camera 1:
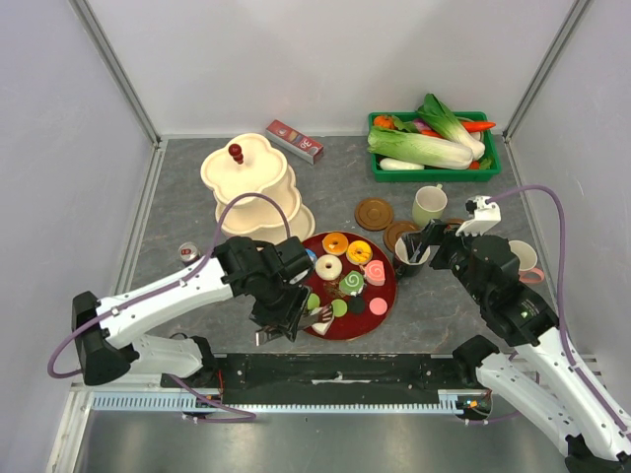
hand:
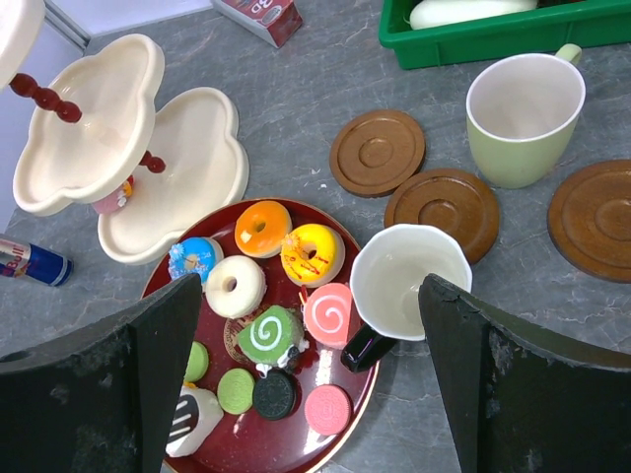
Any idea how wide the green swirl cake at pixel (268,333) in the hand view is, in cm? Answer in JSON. {"estimate_cm": 5.9}
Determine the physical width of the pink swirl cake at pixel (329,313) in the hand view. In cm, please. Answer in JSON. {"estimate_cm": 4.5}
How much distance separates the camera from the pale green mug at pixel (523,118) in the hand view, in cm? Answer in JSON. {"estimate_cm": 36.0}
